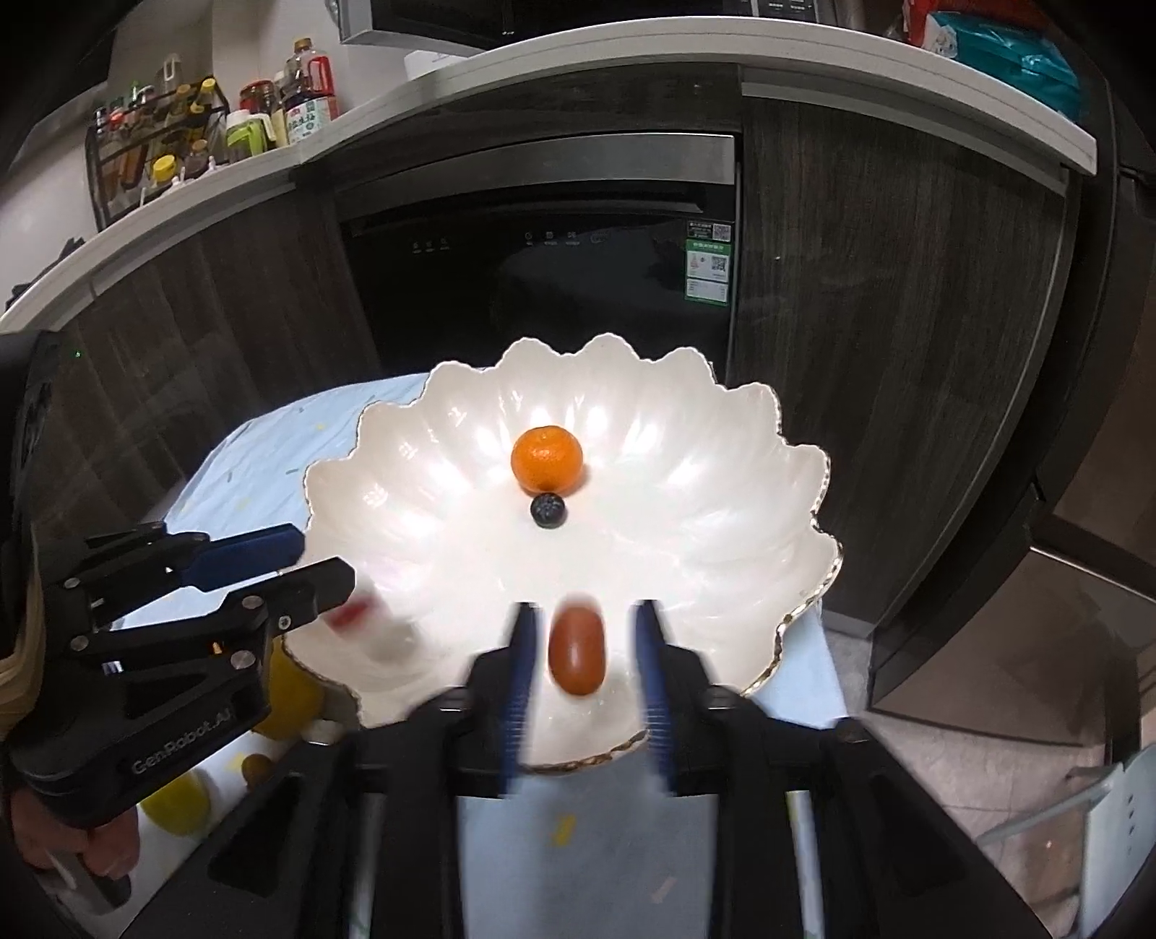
Find the true width of the small orange. Answer: The small orange: about 0.05 m.
Checking: how far is the small orange from my camera right now? Answer: That's 0.27 m.
What's the z-distance of the white scalloped bowl from the camera? Answer: Its depth is about 0.26 m.
